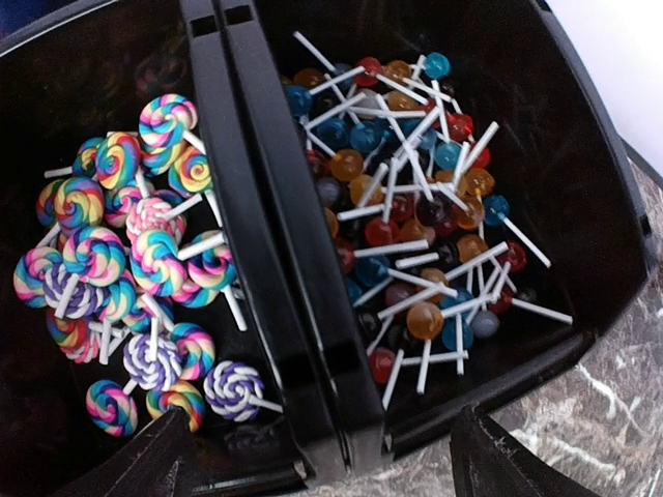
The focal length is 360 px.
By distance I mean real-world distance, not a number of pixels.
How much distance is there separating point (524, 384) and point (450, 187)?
0.281 feet

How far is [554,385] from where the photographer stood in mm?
156

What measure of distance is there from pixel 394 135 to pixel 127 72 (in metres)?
0.117

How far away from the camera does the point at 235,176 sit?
0.072 metres

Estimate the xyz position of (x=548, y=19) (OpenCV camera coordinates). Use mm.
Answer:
(84, -86, 94)

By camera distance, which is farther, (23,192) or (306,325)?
(23,192)

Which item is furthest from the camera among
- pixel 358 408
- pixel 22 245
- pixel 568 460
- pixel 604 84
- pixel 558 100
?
pixel 604 84

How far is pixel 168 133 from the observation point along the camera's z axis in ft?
0.443

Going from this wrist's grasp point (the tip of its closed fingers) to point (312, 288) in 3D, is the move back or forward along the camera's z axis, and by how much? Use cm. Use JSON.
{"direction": "back", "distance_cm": 2.3}

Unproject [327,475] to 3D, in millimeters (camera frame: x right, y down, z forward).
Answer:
(2, 69, 93)

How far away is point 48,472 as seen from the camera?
9.6cm

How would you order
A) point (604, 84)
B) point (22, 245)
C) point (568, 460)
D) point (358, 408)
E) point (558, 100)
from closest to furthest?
point (358, 408), point (558, 100), point (22, 245), point (568, 460), point (604, 84)

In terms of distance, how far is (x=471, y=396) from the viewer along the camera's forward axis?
0.112 meters

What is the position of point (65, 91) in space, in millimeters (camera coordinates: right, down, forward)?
(-104, -64, 109)

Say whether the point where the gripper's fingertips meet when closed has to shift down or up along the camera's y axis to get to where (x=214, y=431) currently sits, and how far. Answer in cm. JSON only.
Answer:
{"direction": "down", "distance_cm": 2.6}

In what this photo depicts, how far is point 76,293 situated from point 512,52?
0.672 feet

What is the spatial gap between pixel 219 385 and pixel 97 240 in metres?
0.078

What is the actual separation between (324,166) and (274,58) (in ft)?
0.238

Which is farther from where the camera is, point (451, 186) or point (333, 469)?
point (451, 186)

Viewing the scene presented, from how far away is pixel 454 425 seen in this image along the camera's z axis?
0.307 feet

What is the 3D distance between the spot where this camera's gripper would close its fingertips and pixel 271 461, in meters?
0.027

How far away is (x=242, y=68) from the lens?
0.247ft

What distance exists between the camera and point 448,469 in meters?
0.144

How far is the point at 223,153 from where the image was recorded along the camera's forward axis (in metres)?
0.072

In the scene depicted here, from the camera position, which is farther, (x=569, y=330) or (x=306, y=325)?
(x=569, y=330)

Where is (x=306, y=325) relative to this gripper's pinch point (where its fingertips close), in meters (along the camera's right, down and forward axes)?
(-0.004, -0.036, -0.023)

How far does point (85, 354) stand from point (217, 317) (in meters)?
0.065
